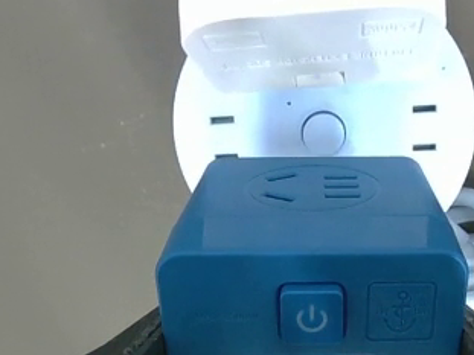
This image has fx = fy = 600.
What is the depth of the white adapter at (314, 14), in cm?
14.0
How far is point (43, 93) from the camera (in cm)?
22.2
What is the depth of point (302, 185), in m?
0.137
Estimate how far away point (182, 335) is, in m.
0.117
